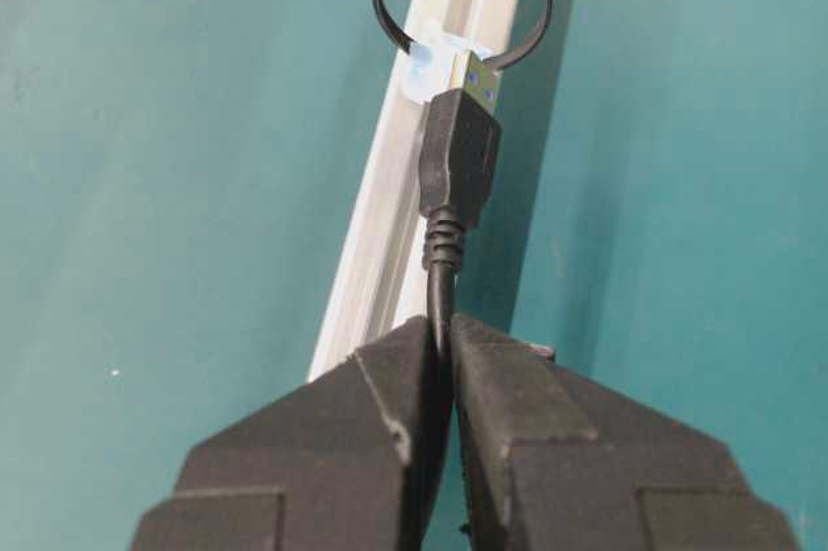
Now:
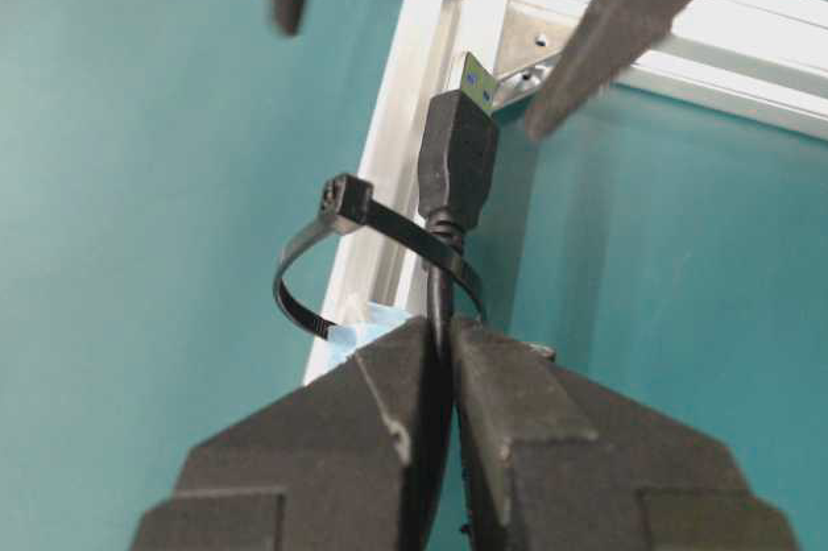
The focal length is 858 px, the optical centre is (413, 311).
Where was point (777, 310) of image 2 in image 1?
[793, 87]
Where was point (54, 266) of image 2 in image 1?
[163, 20]
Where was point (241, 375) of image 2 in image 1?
[325, 113]
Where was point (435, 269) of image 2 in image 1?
moved
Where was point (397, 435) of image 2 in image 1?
on the gripper
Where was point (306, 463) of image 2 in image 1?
on the gripper
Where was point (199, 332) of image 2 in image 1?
[289, 78]
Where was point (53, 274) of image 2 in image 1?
[162, 26]
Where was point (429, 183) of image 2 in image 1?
moved
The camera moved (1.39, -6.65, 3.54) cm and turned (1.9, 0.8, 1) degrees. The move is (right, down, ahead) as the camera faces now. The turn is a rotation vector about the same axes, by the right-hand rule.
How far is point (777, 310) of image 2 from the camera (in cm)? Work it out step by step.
Match in image 1: (793, 87)
Lens distortion: small
Without the rotation = (793, 87) rotated by (-1.9, -0.8, -1) degrees = (772, 112)
Shift in y = 112 - 310 = -198 px
Pixels from centre = 112 - 311 = -199 px
Depth = (focal length · move down - pixels from centre · move ahead) / shift = (858 · (-6.65) - (-199) · 3.54) / (-198) = (-5705.7 - (-704.46)) / (-198) = -5001.24 / (-198) = 25.3 cm
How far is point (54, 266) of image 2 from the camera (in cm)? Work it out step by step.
Match in image 1: (163, 20)
Lens distortion: small
Without the rotation = (163, 20) rotated by (-1.9, -0.8, -1) degrees = (148, 55)
Shift in y = 55 - 266 = -211 px
Pixels from centre = 55 - 311 = -256 px
Depth = (focal length · move down - pixels from centre · move ahead) / shift = (858 · (-6.65) - (-256) · 3.54) / (-211) = (-5705.7 - (-906.24)) / (-211) = -4799.46 / (-211) = 22.7 cm
